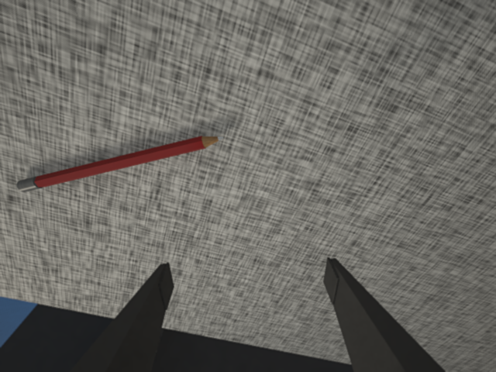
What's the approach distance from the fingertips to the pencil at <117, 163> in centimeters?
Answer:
5.1 cm
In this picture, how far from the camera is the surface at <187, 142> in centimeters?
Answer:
14.5 cm
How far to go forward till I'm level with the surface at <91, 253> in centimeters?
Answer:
6.4 cm
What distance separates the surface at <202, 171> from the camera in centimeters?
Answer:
16.2 cm
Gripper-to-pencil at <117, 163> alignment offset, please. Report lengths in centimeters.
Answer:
8.2 cm left, 4.3 cm up
